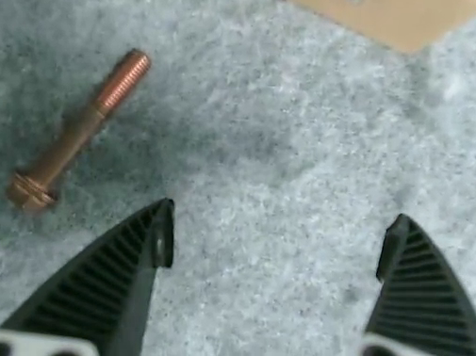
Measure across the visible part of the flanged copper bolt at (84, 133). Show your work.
Physical size ≈ 7.3 cm
Opposite edges: (18, 205), (150, 64)
Size in the image = √((150 - 18)² + (205 - 64)²) = 193 px
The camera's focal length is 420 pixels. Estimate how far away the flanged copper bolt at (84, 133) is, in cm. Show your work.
Depth = focal length × physical size / size in the image = 420 × 7.3 / 193 = 15.9 cm
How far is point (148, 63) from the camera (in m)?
0.171
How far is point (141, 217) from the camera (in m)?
0.115
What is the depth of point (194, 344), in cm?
15.8
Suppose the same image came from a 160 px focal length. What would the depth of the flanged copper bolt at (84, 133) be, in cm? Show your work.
Depth = focal length × physical size / size in the image = 160 × 7.3 / 193 = 6.1 cm
